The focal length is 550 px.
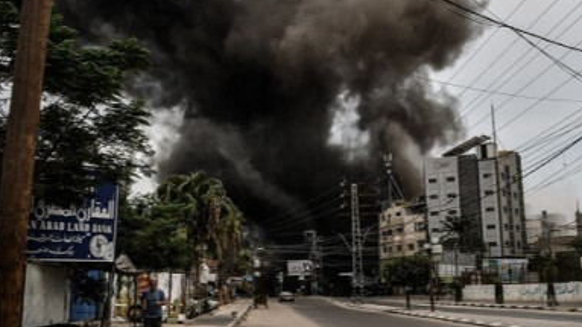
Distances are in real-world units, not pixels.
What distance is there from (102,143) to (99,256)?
3.11 meters

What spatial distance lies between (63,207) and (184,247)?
40.7 ft

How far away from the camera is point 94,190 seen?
1439cm

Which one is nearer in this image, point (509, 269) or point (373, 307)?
point (373, 307)

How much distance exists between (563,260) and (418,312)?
144ft

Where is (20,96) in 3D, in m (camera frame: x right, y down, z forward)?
(-2.28, -0.58, 5.01)

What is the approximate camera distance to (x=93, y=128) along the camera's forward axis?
40.4 feet

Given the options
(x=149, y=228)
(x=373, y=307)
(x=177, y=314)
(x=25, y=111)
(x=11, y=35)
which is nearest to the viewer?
(x=25, y=111)

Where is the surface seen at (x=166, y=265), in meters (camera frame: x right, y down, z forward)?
(-5.48, 4.55, 25.93)

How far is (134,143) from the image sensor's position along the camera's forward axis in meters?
13.2

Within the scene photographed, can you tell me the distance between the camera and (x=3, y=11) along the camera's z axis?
10.3m

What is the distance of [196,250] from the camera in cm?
3872

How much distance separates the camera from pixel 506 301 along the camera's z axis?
165ft

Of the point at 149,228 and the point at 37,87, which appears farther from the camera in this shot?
the point at 149,228

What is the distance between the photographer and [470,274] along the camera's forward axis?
219 feet

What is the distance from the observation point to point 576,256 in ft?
245

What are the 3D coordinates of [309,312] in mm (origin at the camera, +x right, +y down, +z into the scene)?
(1451, 10799, 40814)

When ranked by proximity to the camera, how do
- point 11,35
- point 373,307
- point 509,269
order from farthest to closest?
point 509,269 > point 373,307 > point 11,35

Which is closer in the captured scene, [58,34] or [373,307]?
[58,34]

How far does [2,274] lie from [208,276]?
1733 inches

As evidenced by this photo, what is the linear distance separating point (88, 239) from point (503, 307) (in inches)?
1335

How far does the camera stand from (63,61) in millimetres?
10947

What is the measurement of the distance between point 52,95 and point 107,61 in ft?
4.06
